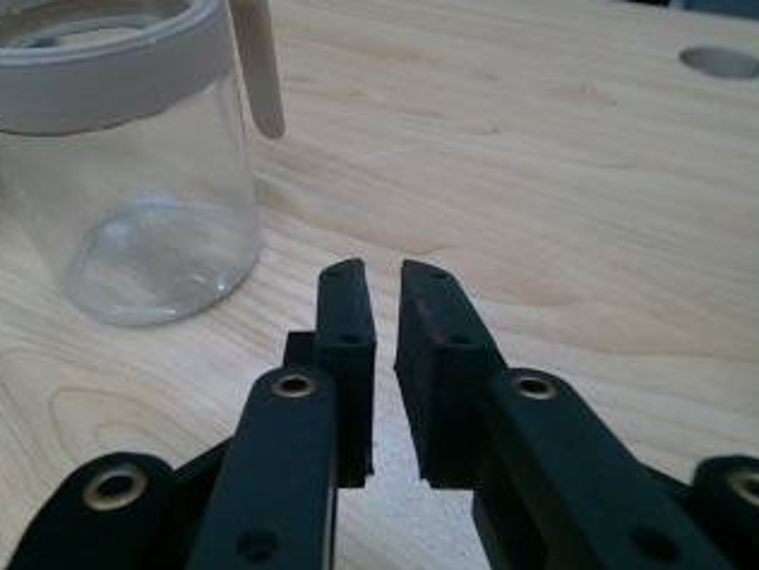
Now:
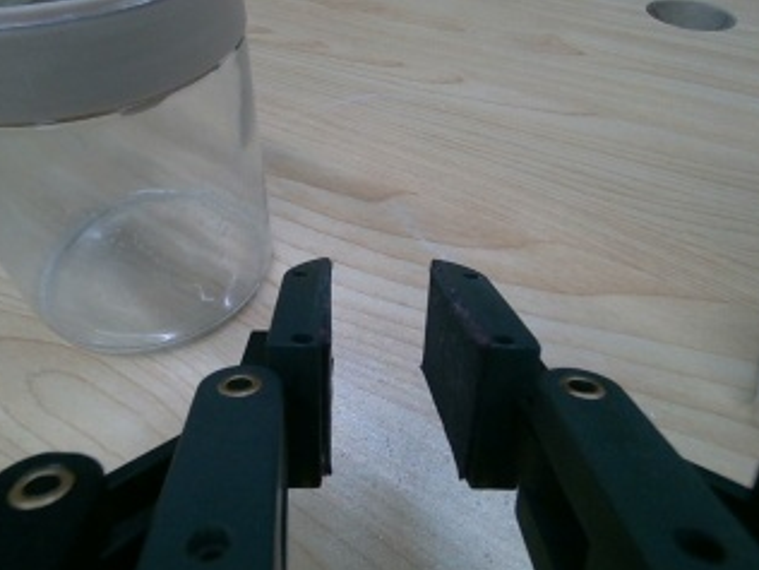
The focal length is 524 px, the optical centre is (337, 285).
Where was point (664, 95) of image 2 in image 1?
[700, 146]
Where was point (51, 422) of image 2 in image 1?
hidden
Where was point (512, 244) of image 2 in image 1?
[555, 300]
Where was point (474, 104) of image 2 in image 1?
[512, 156]
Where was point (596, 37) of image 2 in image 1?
[631, 86]
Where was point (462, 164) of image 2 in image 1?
[503, 218]
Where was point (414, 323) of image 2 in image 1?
hidden
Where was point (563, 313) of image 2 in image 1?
[608, 373]
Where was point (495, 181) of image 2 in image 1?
[536, 235]
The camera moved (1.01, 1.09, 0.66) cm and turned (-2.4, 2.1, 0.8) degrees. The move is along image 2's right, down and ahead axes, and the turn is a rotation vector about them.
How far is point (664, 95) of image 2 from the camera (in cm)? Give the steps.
Same point in image 1: (700, 146)
Lens distortion: small
Corrected for the turn = (700, 146) rotated by (2.4, -2.1, -0.8) degrees = (674, 121)
Disparity in y = 121 - 95 = 26 px
Pixels from centre = 121 - 285 = -164 px
Depth = (focal length · move down - pixels from centre · move ahead) / disparity = (524 · 1.09 - (-164) · 0.66) / 26 = (571.16 - (-108.24)) / 26 = 679.4 / 26 = 26.1 cm
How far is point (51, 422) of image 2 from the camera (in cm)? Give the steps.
Same point in image 1: hidden, so can't triangulate
Depth by eye ≈ 13.8 cm
